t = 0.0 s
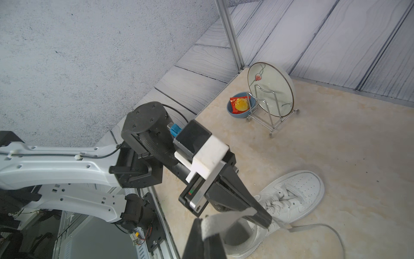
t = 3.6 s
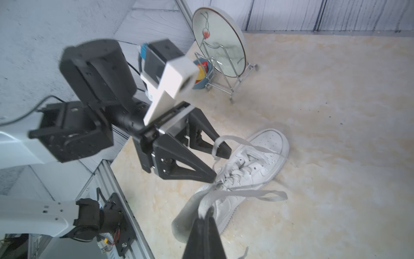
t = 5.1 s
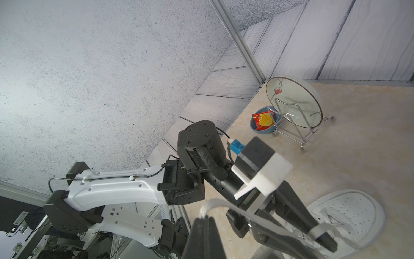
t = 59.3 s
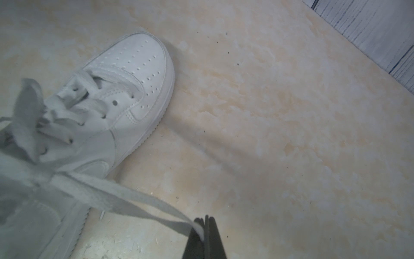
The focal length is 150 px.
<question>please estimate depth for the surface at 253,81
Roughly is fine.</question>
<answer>0.23 m</answer>
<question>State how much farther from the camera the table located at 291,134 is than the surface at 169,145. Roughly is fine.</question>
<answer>0.04 m</answer>
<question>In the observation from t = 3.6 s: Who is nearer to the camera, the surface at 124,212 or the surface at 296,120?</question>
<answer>the surface at 296,120</answer>
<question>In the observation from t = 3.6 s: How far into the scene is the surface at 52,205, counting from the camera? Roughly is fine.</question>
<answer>0.33 m</answer>
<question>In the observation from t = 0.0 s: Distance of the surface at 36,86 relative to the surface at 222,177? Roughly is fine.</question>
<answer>0.64 m</answer>
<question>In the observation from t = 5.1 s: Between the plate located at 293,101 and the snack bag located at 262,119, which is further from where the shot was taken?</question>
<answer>the snack bag</answer>
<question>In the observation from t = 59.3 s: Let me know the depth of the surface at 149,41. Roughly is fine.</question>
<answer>0.16 m</answer>
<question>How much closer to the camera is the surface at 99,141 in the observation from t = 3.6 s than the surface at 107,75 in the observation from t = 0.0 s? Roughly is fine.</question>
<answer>0.31 m</answer>
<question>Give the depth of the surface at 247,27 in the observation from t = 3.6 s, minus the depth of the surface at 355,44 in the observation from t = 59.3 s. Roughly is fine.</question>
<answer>0.21 m</answer>
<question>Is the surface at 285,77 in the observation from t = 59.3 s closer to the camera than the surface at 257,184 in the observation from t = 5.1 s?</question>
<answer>no</answer>
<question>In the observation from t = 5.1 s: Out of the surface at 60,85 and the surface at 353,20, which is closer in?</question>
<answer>the surface at 353,20</answer>
